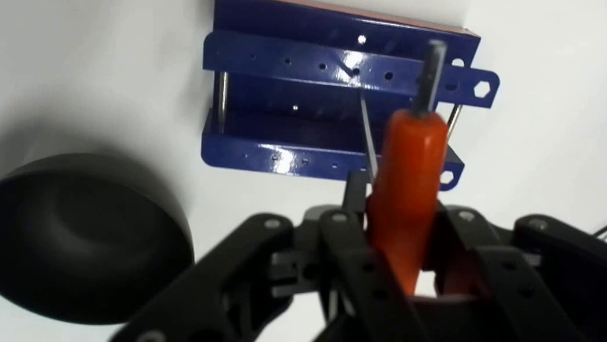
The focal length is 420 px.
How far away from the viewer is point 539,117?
428 mm

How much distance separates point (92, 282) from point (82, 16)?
26.3 cm

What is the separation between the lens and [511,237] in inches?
4.93

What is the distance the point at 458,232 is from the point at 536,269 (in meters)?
0.02

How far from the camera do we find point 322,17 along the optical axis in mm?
324

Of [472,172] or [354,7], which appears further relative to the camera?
[472,172]

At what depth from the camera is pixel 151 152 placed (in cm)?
42.1

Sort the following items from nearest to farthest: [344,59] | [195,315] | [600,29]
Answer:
[195,315] < [344,59] < [600,29]

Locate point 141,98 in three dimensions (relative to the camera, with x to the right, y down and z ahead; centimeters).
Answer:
(-14.9, -6.7, 39.7)

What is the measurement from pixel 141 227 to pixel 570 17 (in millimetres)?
465

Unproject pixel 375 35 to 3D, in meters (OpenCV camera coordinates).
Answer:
(0.056, -0.105, 0.332)

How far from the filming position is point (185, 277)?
3.87 inches

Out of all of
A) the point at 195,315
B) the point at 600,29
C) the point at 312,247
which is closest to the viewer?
the point at 195,315

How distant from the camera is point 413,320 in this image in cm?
7.5

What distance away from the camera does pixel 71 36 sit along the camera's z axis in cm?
37.1

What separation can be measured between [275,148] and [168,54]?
0.462 feet

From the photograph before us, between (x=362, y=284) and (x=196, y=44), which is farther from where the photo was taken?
(x=196, y=44)

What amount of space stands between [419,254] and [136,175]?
0.31 metres

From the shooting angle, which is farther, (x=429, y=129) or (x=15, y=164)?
(x=15, y=164)

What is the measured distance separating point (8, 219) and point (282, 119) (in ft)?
0.91

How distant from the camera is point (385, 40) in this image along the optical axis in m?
0.33

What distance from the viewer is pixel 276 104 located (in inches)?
14.06

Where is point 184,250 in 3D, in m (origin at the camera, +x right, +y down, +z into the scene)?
(-0.117, 0.078, 0.419)
